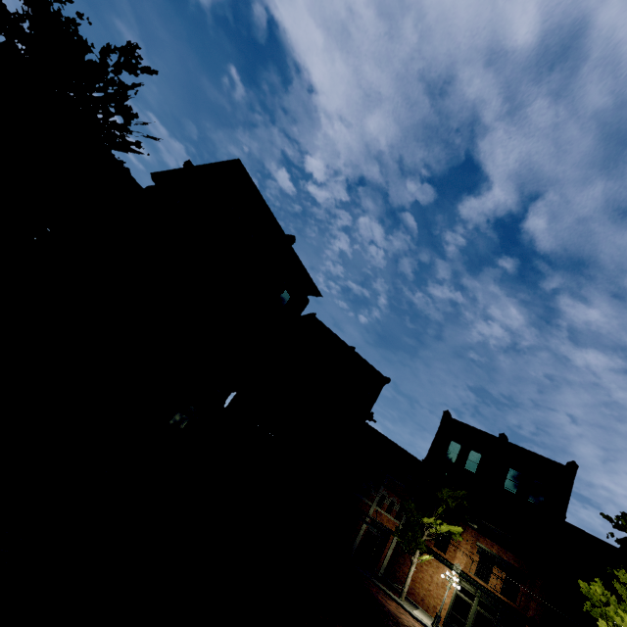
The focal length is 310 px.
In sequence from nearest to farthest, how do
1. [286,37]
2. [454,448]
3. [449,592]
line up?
[449,592] → [454,448] → [286,37]

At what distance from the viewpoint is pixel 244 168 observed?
17.5m

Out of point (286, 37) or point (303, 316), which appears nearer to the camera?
point (303, 316)

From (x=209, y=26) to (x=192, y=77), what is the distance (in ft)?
35.1

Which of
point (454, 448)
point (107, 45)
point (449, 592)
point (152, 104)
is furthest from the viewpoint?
point (152, 104)

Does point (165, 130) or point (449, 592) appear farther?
point (165, 130)

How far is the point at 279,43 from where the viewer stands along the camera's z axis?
7550cm

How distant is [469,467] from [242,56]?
92984 mm

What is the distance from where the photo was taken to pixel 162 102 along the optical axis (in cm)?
7138

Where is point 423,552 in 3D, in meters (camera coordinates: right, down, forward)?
(8.94, 19.34, 25.42)

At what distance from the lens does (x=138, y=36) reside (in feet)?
213

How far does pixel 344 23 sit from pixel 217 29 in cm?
3108

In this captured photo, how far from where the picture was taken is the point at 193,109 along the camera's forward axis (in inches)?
2940

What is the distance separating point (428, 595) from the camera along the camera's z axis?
24609mm

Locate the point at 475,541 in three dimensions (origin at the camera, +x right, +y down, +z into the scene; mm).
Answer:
(13172, 18505, 25469)

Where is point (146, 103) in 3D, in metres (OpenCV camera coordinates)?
(-37.30, -46.92, 70.00)

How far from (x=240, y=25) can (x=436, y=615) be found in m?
103

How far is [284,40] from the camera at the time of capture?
75.5m

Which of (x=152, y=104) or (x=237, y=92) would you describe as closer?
(x=152, y=104)

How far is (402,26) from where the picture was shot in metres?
79.7

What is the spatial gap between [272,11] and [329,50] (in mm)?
15613

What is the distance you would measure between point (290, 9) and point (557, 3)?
66.7m

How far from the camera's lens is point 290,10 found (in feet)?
239
